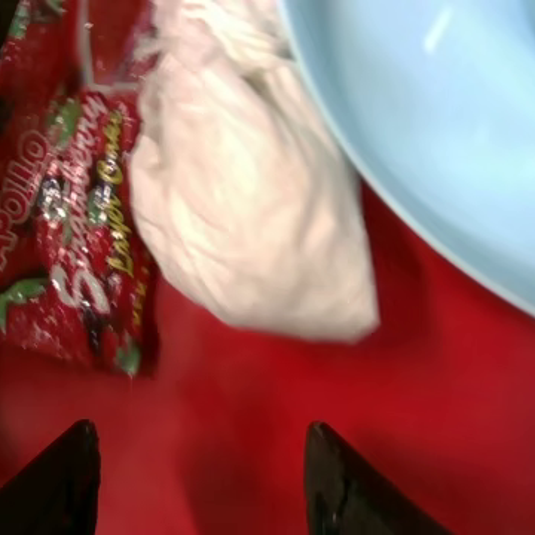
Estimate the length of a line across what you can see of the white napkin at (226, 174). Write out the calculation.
Physical span: about 3.7 cm
Edge pixels: (133, 187), (344, 158)
Span in pixels = sqrt((344 - 133)^2 + (187 - 158)^2) = 213 px
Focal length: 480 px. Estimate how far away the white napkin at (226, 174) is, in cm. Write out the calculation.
Depth = focal length * physical span / span in pixels = 480 * 3.7 / 213 = 8.3 cm
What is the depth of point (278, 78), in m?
0.08
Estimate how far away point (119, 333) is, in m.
0.10
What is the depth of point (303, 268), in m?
0.08
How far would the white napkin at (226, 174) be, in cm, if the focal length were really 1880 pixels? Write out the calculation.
Depth = focal length * physical span / span in pixels = 1880 * 3.7 / 213 = 32.7 cm
